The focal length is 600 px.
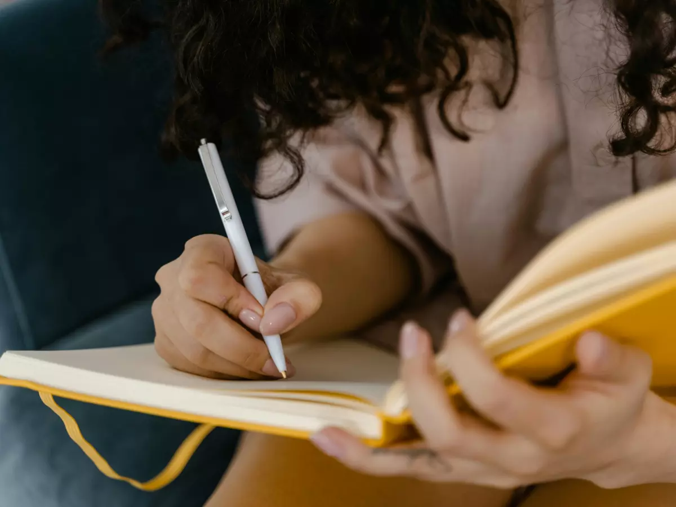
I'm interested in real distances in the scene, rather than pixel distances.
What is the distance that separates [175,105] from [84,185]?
0.66 feet

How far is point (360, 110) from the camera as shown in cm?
59

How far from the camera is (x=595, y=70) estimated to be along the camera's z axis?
48 cm

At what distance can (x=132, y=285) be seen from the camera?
73 centimetres

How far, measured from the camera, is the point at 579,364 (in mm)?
281

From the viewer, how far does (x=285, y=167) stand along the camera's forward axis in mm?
624

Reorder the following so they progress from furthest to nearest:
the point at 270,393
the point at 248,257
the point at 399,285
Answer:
the point at 399,285
the point at 248,257
the point at 270,393

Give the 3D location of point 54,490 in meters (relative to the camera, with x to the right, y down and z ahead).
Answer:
(-0.27, 0.23, 0.57)

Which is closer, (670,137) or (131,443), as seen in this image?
(670,137)

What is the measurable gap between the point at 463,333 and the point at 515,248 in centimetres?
35

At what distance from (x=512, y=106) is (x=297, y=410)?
1.16 feet

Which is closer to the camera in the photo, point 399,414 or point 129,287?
point 399,414

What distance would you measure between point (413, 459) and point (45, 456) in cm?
43

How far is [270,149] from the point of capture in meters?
0.60

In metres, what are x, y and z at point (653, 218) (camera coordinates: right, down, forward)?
(0.13, -0.01, 0.25)

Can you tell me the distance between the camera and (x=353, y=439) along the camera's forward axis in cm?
29

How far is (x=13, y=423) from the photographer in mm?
591

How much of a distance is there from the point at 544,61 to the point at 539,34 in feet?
0.07

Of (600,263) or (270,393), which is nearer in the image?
(600,263)

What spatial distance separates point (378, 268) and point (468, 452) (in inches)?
14.0

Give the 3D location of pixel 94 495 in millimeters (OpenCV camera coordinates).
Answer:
(-234, 232, 572)

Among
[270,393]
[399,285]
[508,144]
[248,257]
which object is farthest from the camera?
[399,285]

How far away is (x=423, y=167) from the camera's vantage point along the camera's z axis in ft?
1.89
